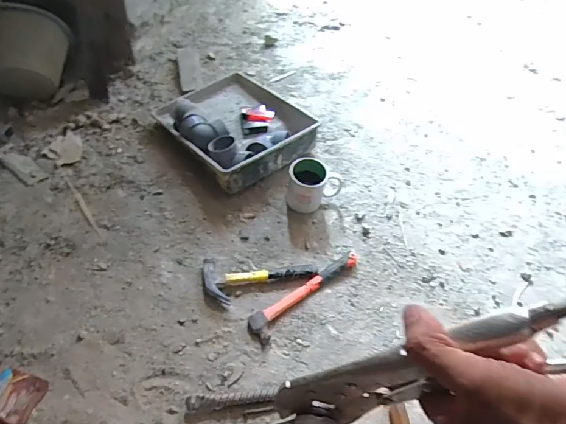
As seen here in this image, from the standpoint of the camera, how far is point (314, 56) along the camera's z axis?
1325mm

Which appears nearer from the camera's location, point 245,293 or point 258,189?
point 245,293

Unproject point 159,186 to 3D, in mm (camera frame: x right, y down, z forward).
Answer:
(-288, -59, 978)

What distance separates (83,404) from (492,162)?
1.03 m

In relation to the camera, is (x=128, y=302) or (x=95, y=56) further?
(x=95, y=56)

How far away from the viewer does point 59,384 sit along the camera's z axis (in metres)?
0.69

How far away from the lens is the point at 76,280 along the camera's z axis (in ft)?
2.69

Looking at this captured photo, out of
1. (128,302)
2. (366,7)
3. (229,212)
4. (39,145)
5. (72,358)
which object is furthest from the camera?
(366,7)

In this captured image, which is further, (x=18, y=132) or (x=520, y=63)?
(x=520, y=63)

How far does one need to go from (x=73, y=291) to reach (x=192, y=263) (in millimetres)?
231

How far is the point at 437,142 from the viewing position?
110.8 centimetres

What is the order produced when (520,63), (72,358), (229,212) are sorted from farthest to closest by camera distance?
(520,63), (229,212), (72,358)

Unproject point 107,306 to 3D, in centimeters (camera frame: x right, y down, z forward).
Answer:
(-33.0, 17.8, 78.7)

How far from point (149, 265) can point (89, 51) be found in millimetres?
642

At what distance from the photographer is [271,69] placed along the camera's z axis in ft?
4.18

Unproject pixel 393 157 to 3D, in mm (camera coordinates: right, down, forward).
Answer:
(276, -137, 1065)

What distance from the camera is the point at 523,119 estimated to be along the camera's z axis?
3.879 ft

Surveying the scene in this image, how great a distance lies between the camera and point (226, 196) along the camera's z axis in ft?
3.19

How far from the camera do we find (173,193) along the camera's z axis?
3.153ft

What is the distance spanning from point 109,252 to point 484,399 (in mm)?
798

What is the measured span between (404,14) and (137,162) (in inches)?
44.88

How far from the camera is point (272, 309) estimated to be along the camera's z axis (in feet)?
2.59

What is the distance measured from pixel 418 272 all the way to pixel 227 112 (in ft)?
2.04
